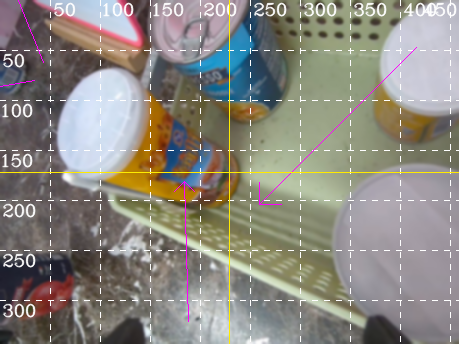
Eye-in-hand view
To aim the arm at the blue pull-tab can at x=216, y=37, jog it 2.5 cm to the left and 9.5 cm up.
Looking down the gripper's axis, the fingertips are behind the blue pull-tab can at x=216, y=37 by 13.8 cm.
